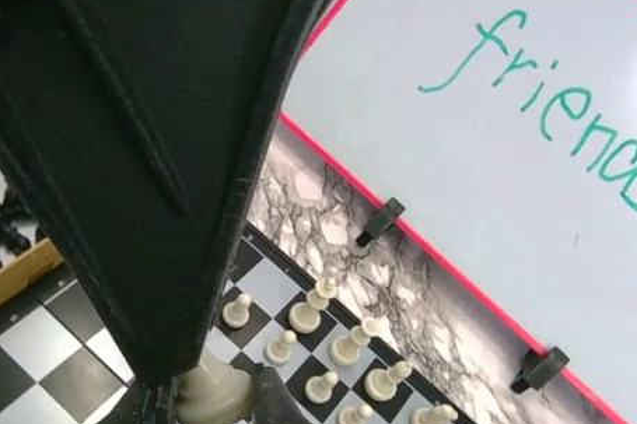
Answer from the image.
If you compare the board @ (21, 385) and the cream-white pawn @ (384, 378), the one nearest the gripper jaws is the board.
